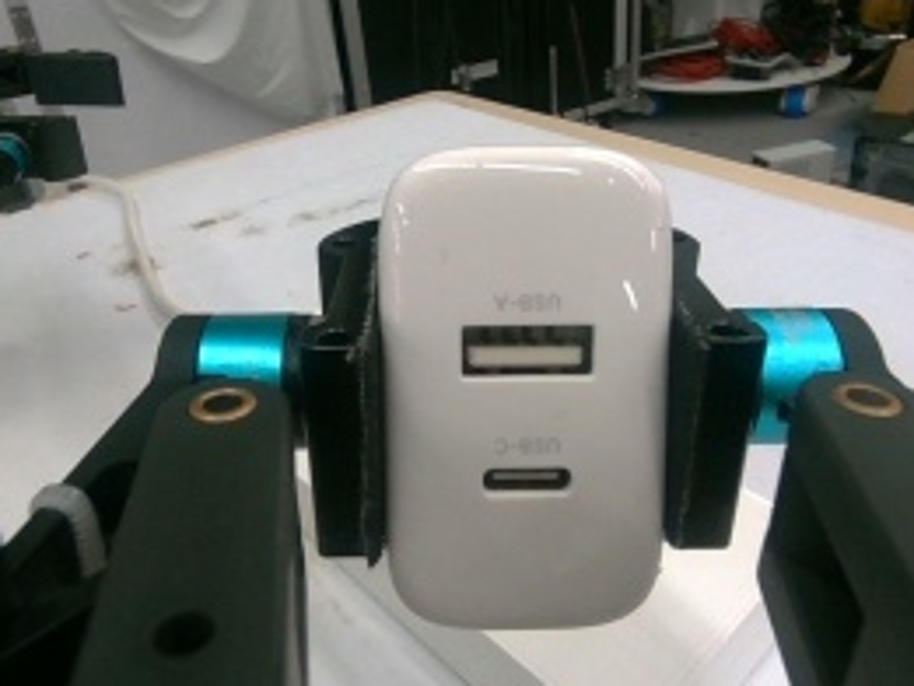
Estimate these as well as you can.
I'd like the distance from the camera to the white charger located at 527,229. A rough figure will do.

0.09 metres

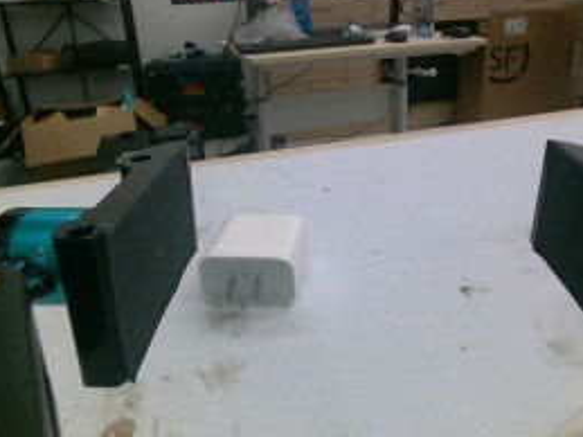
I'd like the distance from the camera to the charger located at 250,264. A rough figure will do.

0.23 metres

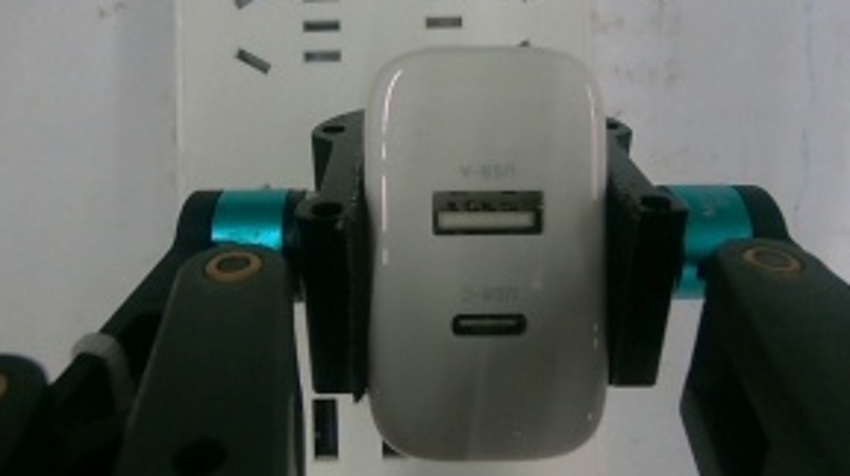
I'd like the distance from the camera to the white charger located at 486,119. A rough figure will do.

0.09 metres

